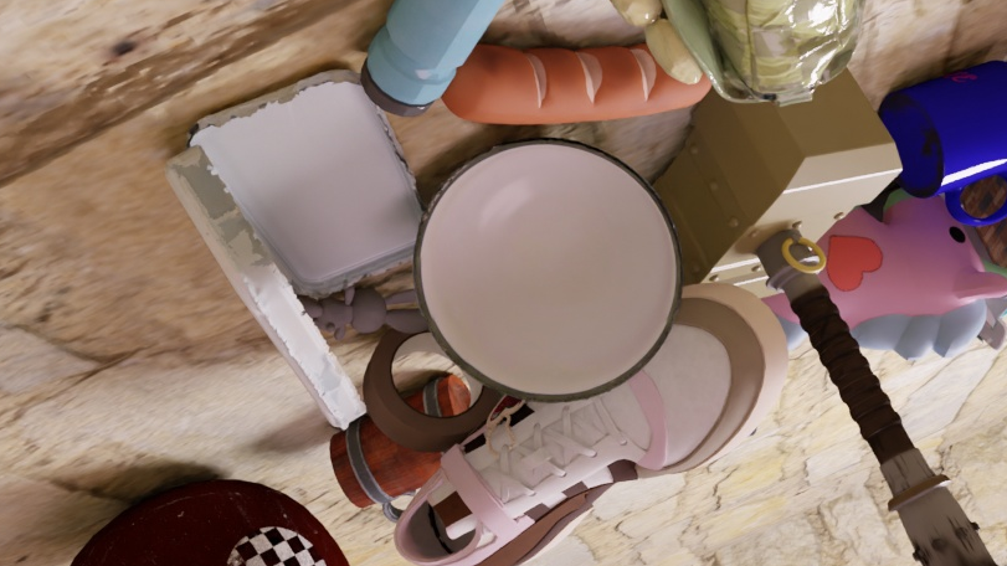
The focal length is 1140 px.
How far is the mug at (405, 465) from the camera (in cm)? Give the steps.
Edge pixels: (336, 479), (471, 399)
Actual span: about 13.0 cm
Apparent span = sqrt((471 - 336)^2 + (479 - 399)^2) = 157 px
Depth = focal length * actual span / apparent span = 1140 * 13.0 / 157 = 94.4 cm
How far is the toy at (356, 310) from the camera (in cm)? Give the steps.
Edge pixels: (308, 316), (418, 307)
Actual span: about 7.1 cm
Apparent span = sqrt((418 - 308)^2 + (316 - 307)^2) = 110 px
Depth = focal length * actual span / apparent span = 1140 * 7.1 / 110 = 73.6 cm
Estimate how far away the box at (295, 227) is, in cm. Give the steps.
Edge pixels: (191, 135), (363, 413)
Actual span: about 17.1 cm
Apparent span = sqrt((363 - 191)^2 + (413 - 135)^2) = 327 px
Depth = focal length * actual span / apparent span = 1140 * 17.1 / 327 = 59.6 cm
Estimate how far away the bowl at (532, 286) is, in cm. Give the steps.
Edge pixels: (414, 269), (680, 269)
Actual span: about 15.7 cm
Apparent span = 680 - 414 = 266 px
Depth = focal length * actual span / apparent span = 1140 * 15.7 / 266 = 67.3 cm
